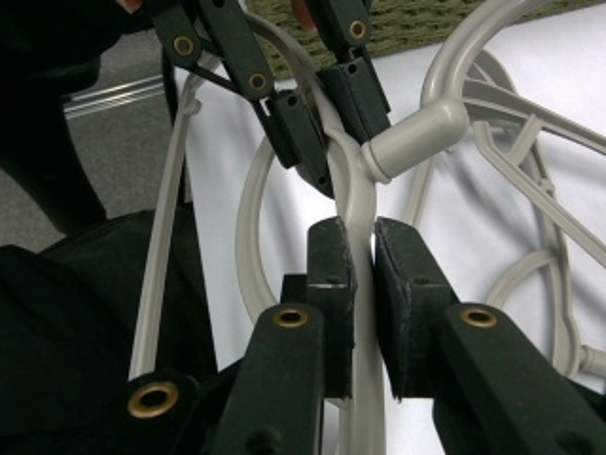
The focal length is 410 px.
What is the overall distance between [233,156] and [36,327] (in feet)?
0.550

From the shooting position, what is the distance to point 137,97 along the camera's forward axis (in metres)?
1.236

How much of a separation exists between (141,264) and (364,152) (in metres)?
0.350

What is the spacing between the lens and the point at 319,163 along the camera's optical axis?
0.134 metres

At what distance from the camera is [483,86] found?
10.27 inches

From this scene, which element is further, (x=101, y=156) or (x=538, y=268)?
(x=101, y=156)

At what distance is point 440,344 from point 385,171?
4.1cm

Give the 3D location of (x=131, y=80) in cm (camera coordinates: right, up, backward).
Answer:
(-50.6, 43.6, -124.1)

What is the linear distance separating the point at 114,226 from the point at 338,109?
376 mm

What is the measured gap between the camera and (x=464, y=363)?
5.8 cm

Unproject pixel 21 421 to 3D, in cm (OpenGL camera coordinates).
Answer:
(-14.6, -10.1, -22.1)

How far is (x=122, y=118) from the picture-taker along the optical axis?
120.2 centimetres

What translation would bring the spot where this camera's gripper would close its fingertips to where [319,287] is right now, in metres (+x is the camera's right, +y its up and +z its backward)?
(-0.012, -0.004, 0.040)

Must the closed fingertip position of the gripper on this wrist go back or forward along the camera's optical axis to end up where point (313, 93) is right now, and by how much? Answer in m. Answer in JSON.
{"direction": "forward", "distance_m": 0.031}

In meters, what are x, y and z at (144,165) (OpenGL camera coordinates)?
(-0.417, 0.163, -1.108)

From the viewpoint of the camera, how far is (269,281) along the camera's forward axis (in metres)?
0.257

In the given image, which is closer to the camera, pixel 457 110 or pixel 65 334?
pixel 457 110

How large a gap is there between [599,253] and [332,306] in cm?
20.3

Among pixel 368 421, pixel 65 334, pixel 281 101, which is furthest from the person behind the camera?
pixel 65 334

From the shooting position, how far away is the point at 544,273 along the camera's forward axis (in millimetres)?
236

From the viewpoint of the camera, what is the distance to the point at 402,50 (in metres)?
0.340

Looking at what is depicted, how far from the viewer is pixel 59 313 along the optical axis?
0.280 metres

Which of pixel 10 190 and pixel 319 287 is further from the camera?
pixel 10 190

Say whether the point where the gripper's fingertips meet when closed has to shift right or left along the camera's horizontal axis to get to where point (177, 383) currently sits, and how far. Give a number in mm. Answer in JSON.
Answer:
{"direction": "left", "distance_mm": 32}

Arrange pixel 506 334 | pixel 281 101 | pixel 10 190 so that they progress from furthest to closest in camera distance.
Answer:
pixel 10 190 > pixel 281 101 > pixel 506 334

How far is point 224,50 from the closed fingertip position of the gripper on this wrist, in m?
0.069

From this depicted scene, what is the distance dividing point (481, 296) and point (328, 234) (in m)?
0.181
